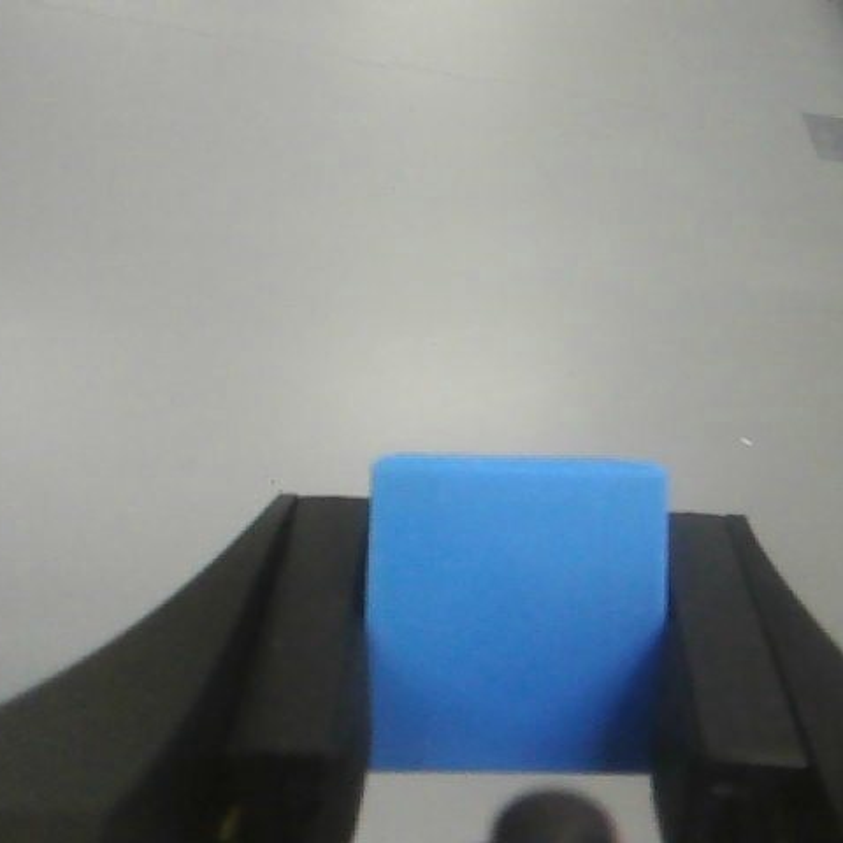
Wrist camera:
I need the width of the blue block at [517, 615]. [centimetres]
3.3 centimetres
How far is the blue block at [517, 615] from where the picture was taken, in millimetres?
96 millimetres
